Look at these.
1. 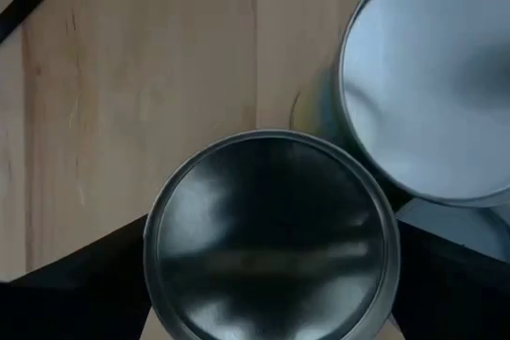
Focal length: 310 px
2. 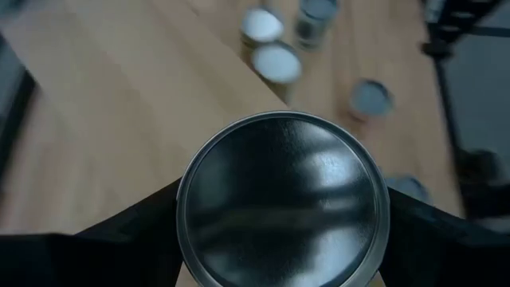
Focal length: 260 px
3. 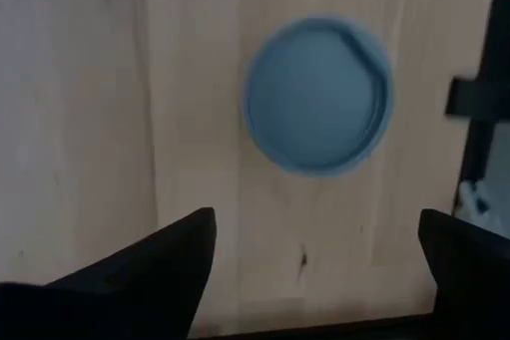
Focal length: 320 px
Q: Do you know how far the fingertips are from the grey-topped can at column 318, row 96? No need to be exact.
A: Approximately 50 millimeters.
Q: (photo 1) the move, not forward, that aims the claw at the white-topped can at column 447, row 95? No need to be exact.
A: The move is 42 millimeters right and 48 millimeters up.
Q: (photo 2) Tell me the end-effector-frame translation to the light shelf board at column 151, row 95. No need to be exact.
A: Head 126 millimeters left, 11 millimeters up and 186 millimeters forward.
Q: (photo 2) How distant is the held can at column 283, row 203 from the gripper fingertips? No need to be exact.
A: Close to 26 millimeters.
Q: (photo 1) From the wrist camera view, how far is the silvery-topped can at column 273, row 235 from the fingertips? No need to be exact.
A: Looks like 31 millimeters.
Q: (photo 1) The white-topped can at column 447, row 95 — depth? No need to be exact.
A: Its depth is about 76 millimeters.
